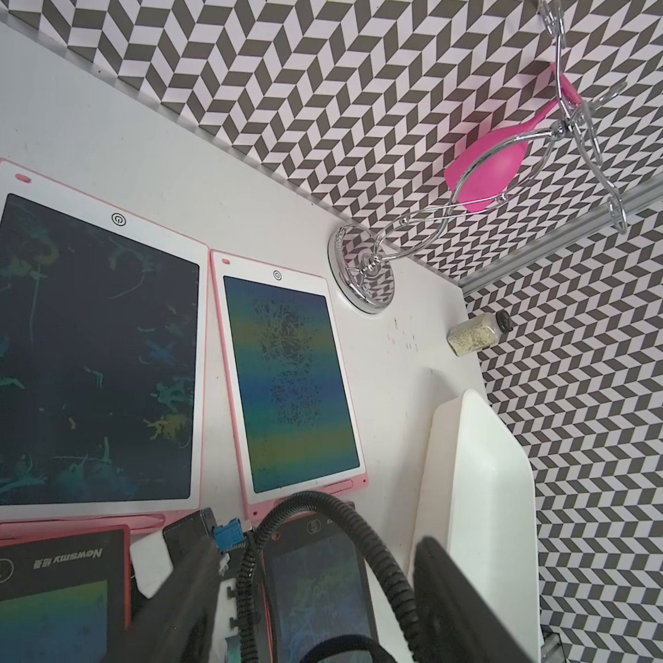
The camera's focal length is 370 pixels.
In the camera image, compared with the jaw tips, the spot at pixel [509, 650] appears lower.
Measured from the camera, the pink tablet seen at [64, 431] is 293 millimeters away.
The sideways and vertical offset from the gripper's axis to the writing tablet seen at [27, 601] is 176 millimeters to the left and 160 millimeters down.
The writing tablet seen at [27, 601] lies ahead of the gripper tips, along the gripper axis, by 86 millimeters.
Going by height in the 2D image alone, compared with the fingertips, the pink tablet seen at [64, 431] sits higher.
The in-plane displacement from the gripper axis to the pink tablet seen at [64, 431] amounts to 182 millimeters to the left and 98 millimeters down.
